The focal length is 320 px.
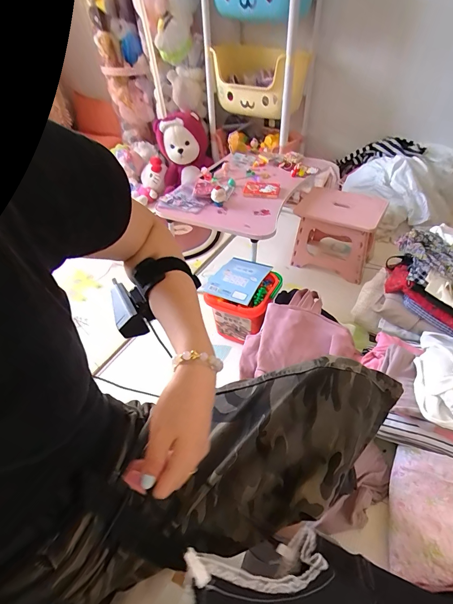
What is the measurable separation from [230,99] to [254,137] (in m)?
0.197

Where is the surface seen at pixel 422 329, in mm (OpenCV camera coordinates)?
(520, 76, 771)

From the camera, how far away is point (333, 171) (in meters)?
1.479

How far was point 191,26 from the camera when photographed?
1.490m

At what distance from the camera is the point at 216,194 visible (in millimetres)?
1002

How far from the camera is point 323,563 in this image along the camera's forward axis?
312mm

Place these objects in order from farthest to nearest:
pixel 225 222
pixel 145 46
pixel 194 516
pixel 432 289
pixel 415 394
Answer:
pixel 145 46 > pixel 225 222 > pixel 432 289 > pixel 415 394 > pixel 194 516

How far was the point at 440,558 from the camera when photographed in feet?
1.468

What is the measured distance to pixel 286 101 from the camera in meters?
1.445

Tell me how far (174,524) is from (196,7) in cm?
177.5

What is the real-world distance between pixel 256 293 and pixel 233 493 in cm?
53.9

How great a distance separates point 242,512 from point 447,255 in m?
0.721

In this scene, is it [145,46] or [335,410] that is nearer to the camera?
[335,410]

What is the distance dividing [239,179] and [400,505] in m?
1.049

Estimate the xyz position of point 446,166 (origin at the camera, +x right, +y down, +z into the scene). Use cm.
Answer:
(90.1, -54.0, 124.9)

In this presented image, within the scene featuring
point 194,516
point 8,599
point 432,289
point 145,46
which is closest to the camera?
point 8,599

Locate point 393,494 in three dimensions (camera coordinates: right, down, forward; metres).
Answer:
(0.331, 0.381, 0.547)

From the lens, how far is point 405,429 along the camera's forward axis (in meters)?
0.557

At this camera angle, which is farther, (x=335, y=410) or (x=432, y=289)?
(x=432, y=289)

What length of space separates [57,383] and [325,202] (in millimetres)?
1060

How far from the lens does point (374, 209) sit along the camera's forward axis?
40.17 inches

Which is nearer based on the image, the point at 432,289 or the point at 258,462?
the point at 258,462

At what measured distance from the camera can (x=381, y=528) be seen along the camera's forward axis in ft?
1.821
